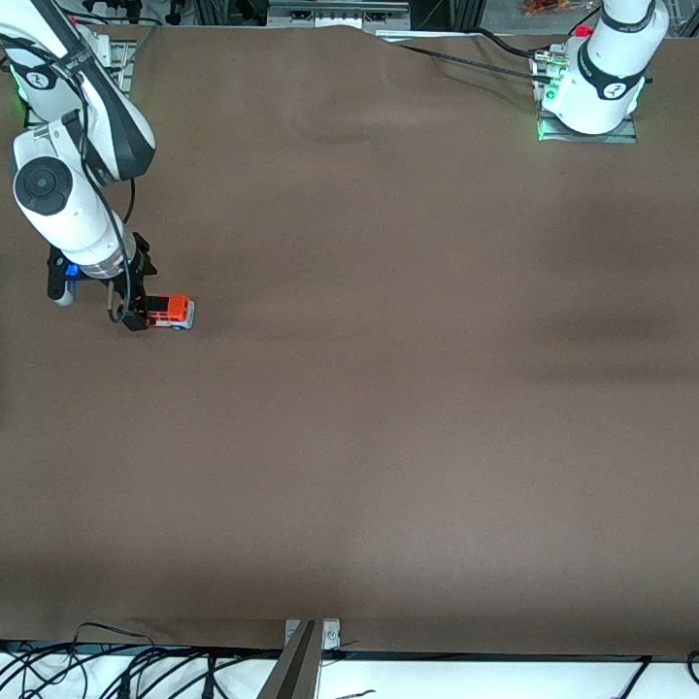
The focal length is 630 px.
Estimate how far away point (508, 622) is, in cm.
96.6
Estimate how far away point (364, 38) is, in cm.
127.6
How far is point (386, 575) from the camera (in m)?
0.986
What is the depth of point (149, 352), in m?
1.104
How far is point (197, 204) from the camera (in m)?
1.198
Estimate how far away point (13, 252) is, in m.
1.164
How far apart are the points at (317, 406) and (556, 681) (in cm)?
55.2
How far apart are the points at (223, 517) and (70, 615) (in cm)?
27.1
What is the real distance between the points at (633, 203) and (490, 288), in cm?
33.3
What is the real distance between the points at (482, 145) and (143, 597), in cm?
101.1
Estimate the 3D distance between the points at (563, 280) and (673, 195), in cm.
28.9
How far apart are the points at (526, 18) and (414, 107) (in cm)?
123.8
